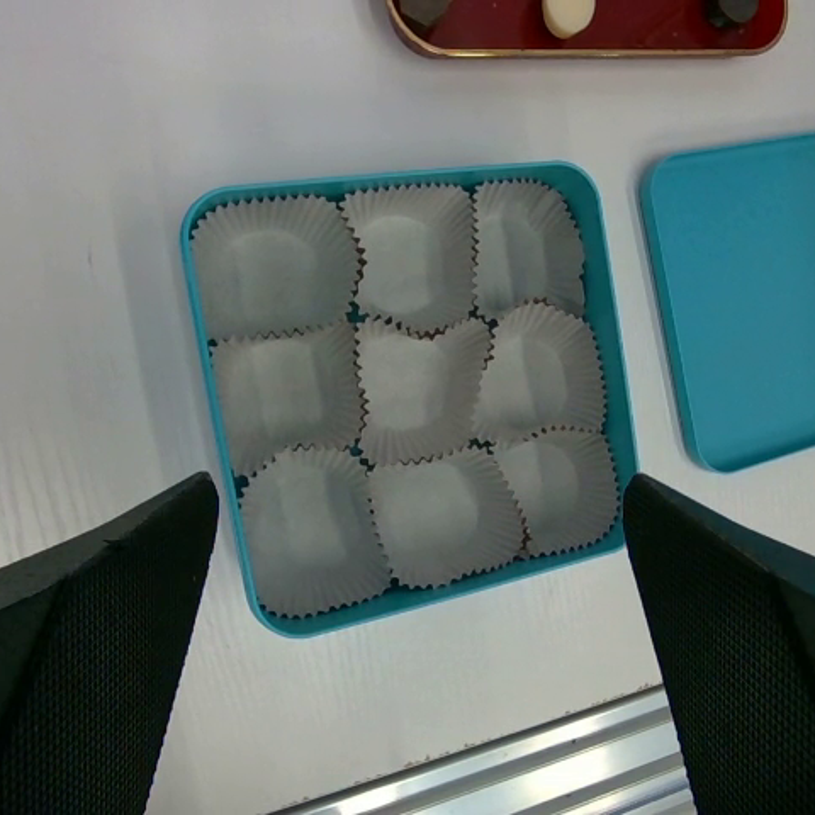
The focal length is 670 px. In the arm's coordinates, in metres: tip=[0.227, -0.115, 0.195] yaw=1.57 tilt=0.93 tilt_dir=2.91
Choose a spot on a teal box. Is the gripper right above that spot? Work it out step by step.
Teal box: pixel (562, 177)
Where the gripper would land: (322, 459)
Error right in the picture ≈ 0.108 m
Error up in the picture ≈ 0.131 m
Picture right, in the arm's axes = (cos(yaw), sin(yaw)) = (cos(1.57), sin(1.57)) = (0.001, 1.000)
Picture up, in the arm's axes = (-sin(yaw), cos(yaw)) = (-1.000, 0.001)
Move = error right × picture right + error up × picture up = 0.108 × (0.001, 1.000) + 0.131 × (-1.000, 0.001) = (-0.131, 0.108) m
Goal = tip + move = (0.227, -0.115) + (-0.131, 0.108) = (0.096, -0.007) m
Distance to move = √((-0.131)² + 0.108²) = 0.170 m
Lined up (within 0.02 m)? 0.170 ≥ 0.02, so no
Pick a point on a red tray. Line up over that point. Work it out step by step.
Red tray: pixel (476, 26)
Where the gripper would land: (322, 459)
Error right in the picture ≈ 0.080 m
Error up in the picture ≈ 0.219 m
Picture right, in the arm's axes = (cos(yaw), sin(yaw)) = (cos(1.57), sin(1.57)) = (0.001, 1.000)
Picture up, in the arm's axes = (-sin(yaw), cos(yaw)) = (-1.000, 0.001)
Move = error right × picture right + error up × picture up = 0.080 × (0.001, 1.000) + 0.219 × (-1.000, 0.001) = (-0.219, 0.080) m
Goal = tip + move = (0.227, -0.115) + (-0.219, 0.080) = (0.008, -0.035) m
Distance to move = √((-0.219)² + 0.080²) = 0.233 m
Already lined up (within 0.02 m)? 0.233 ≥ 0.02, so no
